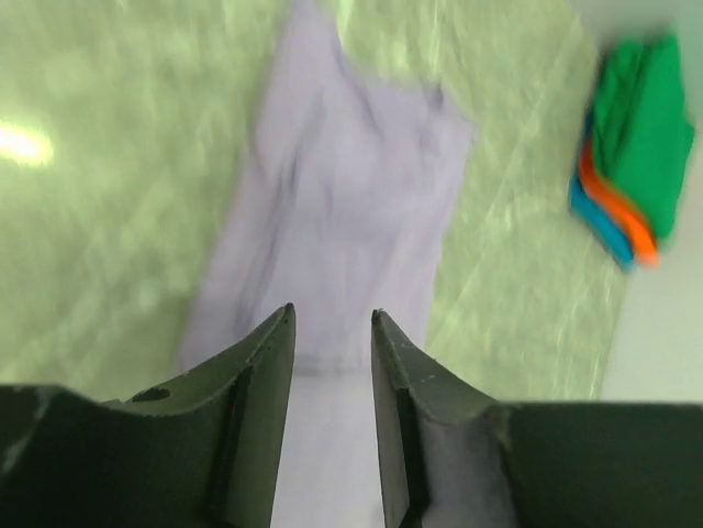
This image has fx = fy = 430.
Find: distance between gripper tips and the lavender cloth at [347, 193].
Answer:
approximately 0.218 meters
